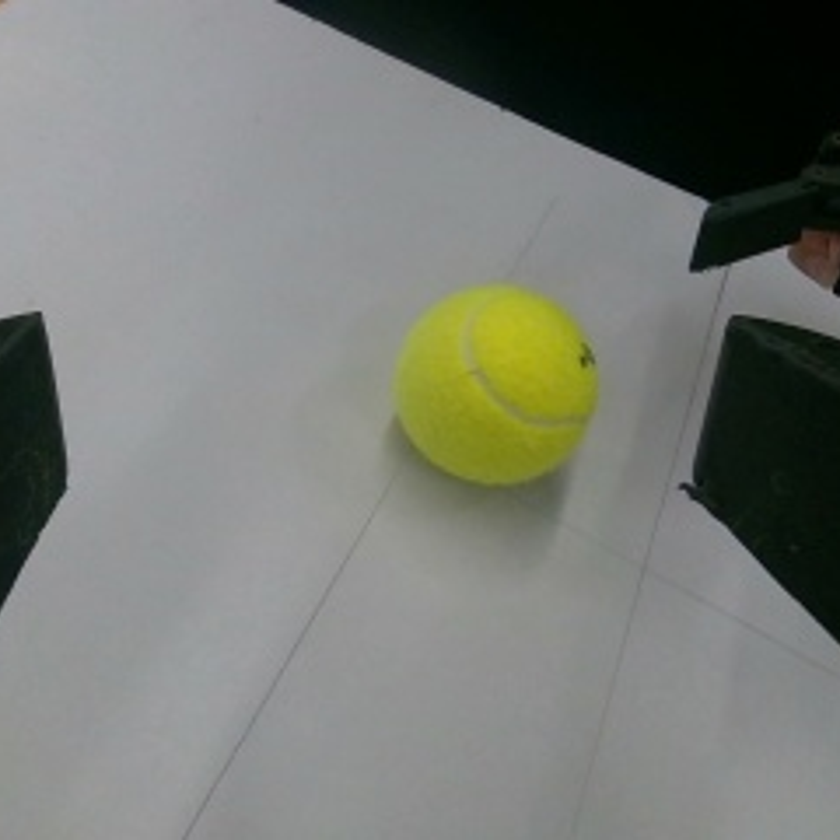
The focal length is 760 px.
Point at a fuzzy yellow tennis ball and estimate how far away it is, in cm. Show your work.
Location: (495, 376)
Endpoints: (397, 385), (596, 385)
Span in pixels = 596 - 397 = 199 px
True span ≈ 6.3 cm
Distance = focal length · true span / span in pixels = 760 · 6.3 / 199 = 24.1 cm
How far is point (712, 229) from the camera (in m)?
0.26
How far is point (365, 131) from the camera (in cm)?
39.9
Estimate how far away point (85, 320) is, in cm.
28.3
